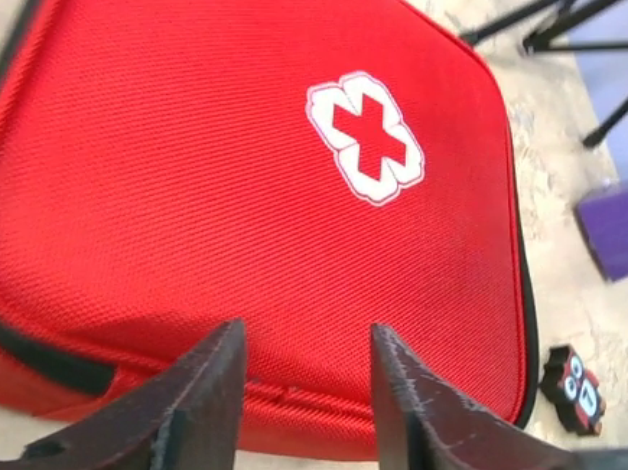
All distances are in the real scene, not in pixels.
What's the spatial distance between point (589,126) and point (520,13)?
Somewhere around 0.271 metres.
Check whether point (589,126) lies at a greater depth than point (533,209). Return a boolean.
true
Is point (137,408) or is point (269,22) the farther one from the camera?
Farther: point (269,22)
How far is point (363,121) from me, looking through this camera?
About 0.236 metres from the camera.
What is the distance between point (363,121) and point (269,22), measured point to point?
Just about 0.054 metres.
